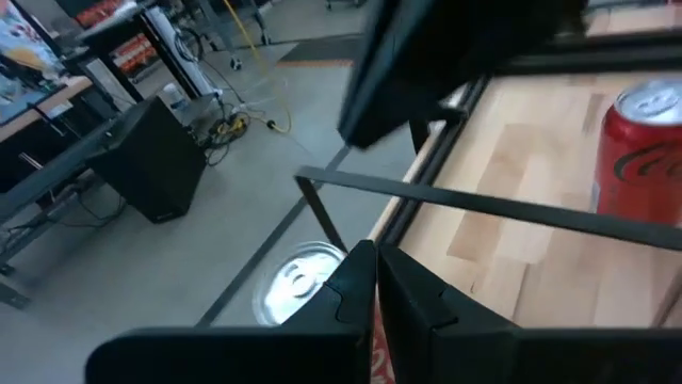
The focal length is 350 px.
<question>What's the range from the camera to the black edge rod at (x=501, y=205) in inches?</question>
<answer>Approximately 6.2 in.</answer>
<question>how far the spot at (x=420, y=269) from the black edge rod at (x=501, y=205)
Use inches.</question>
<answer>Approximately 3.7 in.</answer>
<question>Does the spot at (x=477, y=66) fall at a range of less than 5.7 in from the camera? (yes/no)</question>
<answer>Yes.</answer>
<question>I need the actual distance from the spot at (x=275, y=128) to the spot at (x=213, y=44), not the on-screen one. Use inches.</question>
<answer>Approximately 79.7 in.</answer>
